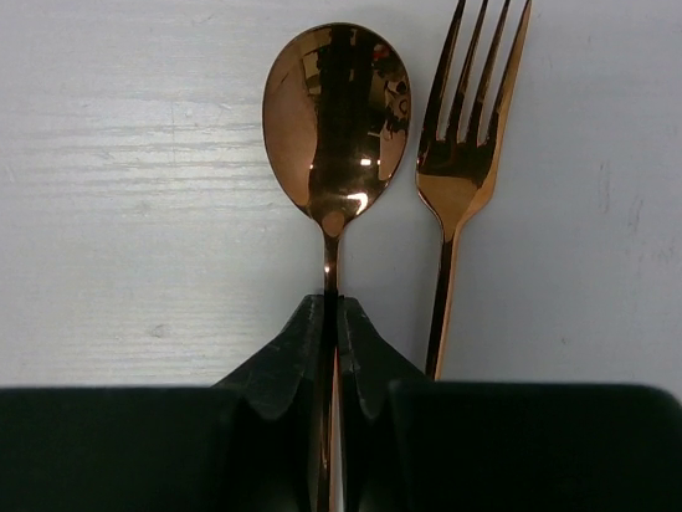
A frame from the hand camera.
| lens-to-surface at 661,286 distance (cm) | 14.9 |
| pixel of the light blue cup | not visible |
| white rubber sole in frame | false |
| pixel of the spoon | 336,116 |
